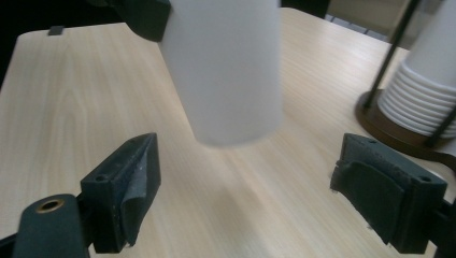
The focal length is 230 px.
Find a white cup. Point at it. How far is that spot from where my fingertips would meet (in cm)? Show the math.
Where the fingertips would meet: pixel (246, 142), depth ≈ 11.2 cm
White cup: pixel (223, 70), depth ≈ 10.2 cm
Forward = object depth - fingertip depth = 10.2 - 11.2 = -1.0 cm
Right of the fingertips ≈ -1.1 cm
Down from the fingertips ≈ -3.2 cm
Straight-line distance = sqrt(forward^2 + right^2 + down^2) = sqrt((-1.0)^2 + (-1.1)^2 + (-3.2)^2) = 3.5 cm
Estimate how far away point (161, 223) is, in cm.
15.0
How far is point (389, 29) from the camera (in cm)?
127.5
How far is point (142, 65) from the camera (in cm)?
31.8
